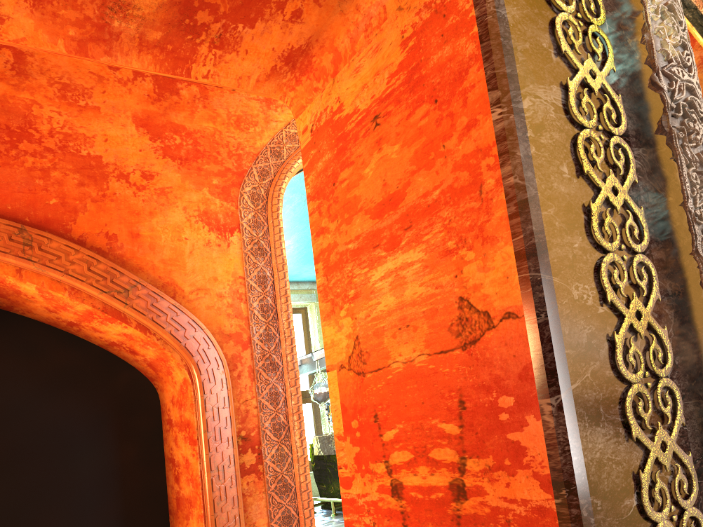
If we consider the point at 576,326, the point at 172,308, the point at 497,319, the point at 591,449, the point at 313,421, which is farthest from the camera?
the point at 313,421

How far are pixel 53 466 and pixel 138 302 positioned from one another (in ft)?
4.23

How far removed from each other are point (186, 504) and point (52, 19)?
3.17 meters

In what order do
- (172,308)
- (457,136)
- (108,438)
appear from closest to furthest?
(457,136), (172,308), (108,438)

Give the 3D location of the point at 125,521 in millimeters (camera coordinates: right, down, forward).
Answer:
(-1485, 1778, 4454)

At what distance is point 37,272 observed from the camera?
3911 millimetres

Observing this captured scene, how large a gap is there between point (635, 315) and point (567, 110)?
1.88 feet

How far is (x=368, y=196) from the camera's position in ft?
6.50

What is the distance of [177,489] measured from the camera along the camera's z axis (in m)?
4.38

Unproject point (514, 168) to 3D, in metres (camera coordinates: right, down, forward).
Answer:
(0.38, -0.23, 1.40)

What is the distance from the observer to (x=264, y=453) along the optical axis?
4150 millimetres

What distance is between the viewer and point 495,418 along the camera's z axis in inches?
55.7

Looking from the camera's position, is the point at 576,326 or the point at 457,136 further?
the point at 457,136

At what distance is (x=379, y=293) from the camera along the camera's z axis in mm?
1914

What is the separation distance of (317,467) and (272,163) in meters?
6.89

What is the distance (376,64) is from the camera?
76.6 inches

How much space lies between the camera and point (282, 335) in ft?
14.4

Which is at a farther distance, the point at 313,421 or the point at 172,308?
the point at 313,421

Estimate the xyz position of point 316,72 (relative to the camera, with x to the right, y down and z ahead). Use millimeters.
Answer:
(-126, -672, 2258)

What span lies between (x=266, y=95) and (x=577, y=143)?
4.37 feet

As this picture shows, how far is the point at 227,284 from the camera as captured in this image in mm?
4383

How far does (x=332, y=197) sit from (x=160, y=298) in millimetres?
2267

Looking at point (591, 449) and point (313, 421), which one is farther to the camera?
point (313, 421)
